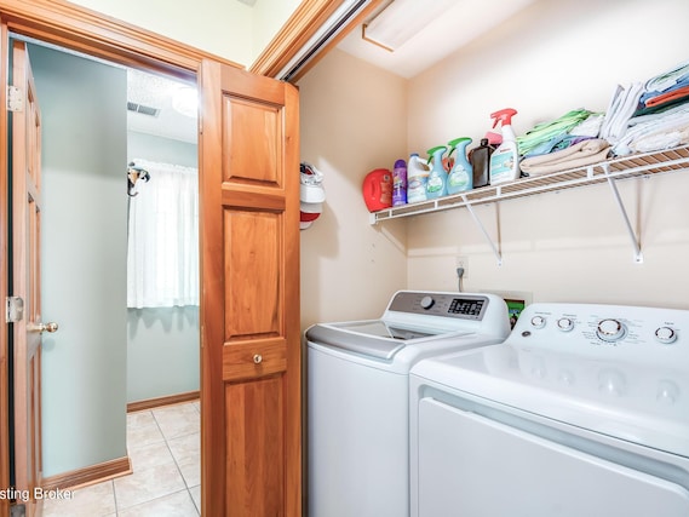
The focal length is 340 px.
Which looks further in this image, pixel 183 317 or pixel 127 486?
pixel 183 317

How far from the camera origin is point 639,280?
1344 millimetres

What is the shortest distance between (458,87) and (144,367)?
3.59 meters

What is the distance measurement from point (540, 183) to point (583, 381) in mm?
828

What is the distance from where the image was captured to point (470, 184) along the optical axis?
63.6 inches

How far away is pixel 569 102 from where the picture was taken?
154 centimetres

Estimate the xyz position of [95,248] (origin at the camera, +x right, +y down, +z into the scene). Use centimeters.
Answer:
(-160, -6, 208)

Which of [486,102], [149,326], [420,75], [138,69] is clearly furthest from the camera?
[149,326]

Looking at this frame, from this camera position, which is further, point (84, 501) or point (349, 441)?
point (84, 501)

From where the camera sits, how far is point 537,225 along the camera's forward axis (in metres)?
1.64

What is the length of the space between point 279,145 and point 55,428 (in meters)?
2.14

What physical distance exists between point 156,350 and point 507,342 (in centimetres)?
328

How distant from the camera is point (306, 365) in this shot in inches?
67.2

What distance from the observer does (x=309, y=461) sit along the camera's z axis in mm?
1668

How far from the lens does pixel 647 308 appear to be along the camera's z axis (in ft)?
3.93

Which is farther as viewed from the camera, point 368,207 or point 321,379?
point 368,207

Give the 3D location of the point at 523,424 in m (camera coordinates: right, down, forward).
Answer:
(0.45, 0.42, 0.88)

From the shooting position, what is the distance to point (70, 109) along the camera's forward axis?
2.00 metres

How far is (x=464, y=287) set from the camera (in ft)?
6.28

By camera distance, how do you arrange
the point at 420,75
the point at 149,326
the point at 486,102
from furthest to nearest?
the point at 149,326 → the point at 420,75 → the point at 486,102

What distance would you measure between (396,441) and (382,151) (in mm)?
1639

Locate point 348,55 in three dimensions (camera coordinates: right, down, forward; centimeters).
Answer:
(2, -121, 201)

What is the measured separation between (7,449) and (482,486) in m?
1.54
